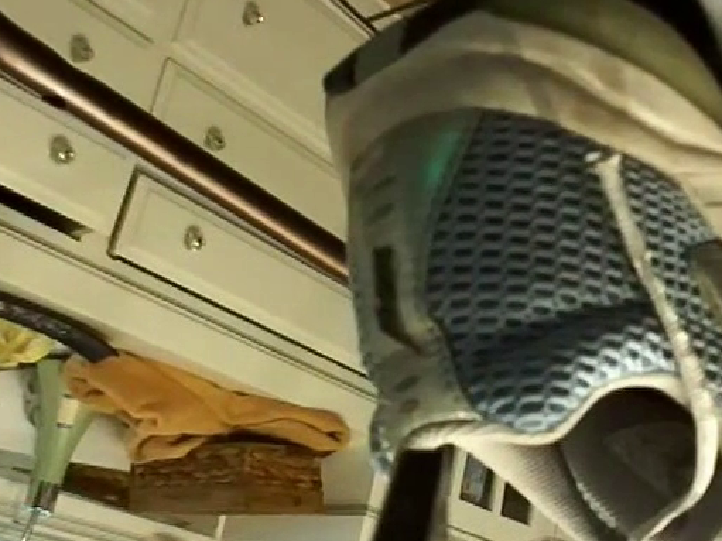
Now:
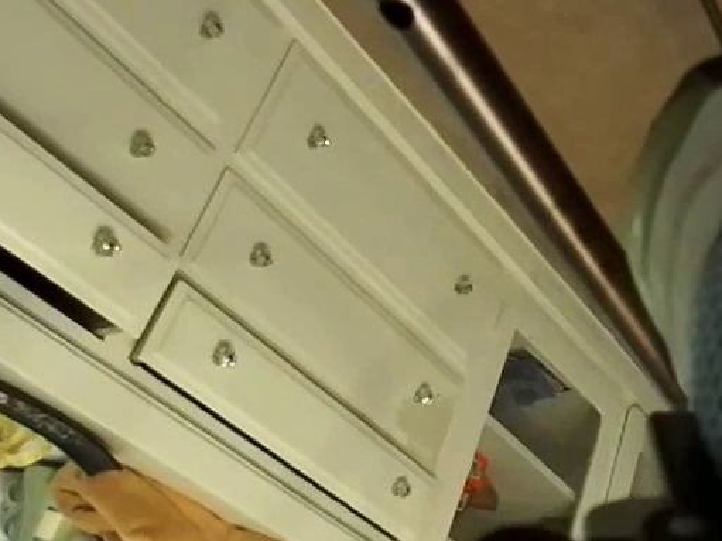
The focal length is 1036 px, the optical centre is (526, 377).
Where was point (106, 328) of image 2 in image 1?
[80, 229]
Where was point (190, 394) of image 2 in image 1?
[168, 279]
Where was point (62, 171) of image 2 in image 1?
[9, 88]
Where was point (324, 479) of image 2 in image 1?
[308, 340]
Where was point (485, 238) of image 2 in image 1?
hidden
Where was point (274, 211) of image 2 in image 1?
[220, 93]
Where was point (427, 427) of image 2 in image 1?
hidden
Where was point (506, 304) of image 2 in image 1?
hidden
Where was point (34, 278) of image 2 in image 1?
[4, 193]
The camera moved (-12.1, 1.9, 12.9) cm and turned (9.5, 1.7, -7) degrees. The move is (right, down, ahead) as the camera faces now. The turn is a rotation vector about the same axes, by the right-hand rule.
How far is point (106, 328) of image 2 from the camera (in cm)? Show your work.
In image 1: (80, 229)
Lens distortion: small
Corrected for the turn = (80, 229) rotated by (-9.5, -1.7, 7) degrees = (61, 346)
Parallax in x = 61 - 106 = -45 px
Pixels from centre = 61 - 526 = -465 px
Depth = (focal length · move right - pixels from centre · move ahead) / parallax = (1036 · (-12.1) - (-465) · 12.9) / (-45) = (-12535.6 - (-5998.5)) / (-45) = -6537.1 / (-45) = 145.3 cm
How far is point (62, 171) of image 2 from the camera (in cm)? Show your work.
In image 1: (9, 88)
Lens distortion: small
Corrected for the turn = (9, 88) rotated by (-9.5, -1.7, 7) degrees = (18, 203)
Parallax in x = 18 - 62 = -44 px
Pixels from centre = 18 - 526 = -508 px
Depth = (focal length · move right - pixels from centre · move ahead) / parallax = (1036 · (-12.1) - (-508) · 12.9) / (-44) = (-12535.6 - (-6553.2)) / (-44) = -5982.4 / (-44) = 136.0 cm
